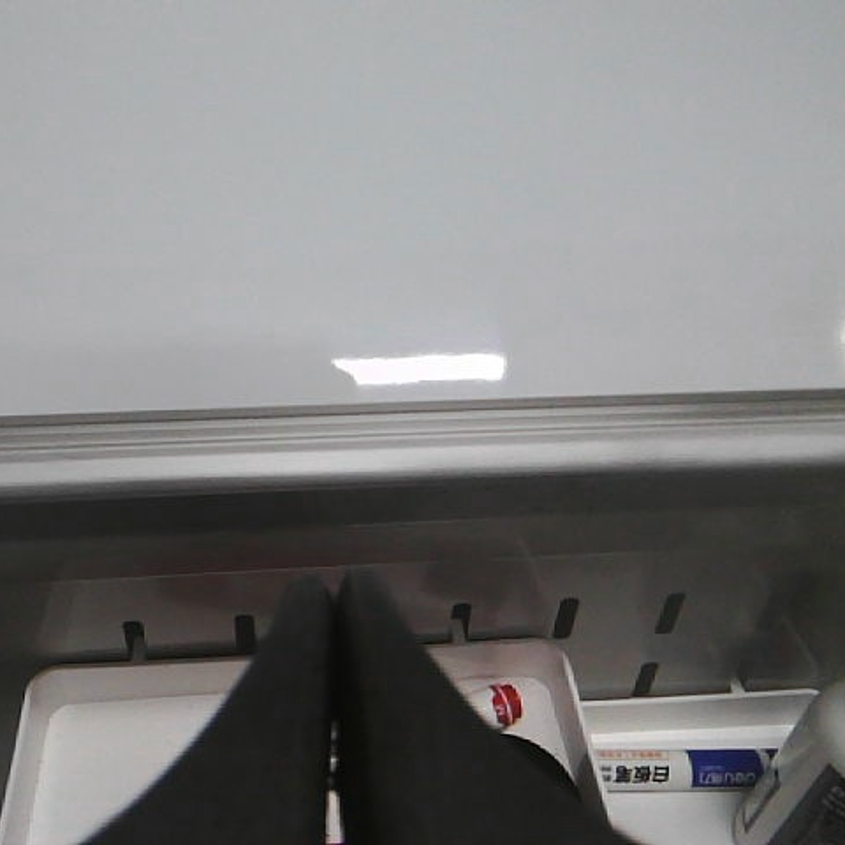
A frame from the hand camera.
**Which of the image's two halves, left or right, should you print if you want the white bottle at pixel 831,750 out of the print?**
Left.

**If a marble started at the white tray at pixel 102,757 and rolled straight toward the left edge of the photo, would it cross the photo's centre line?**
No.

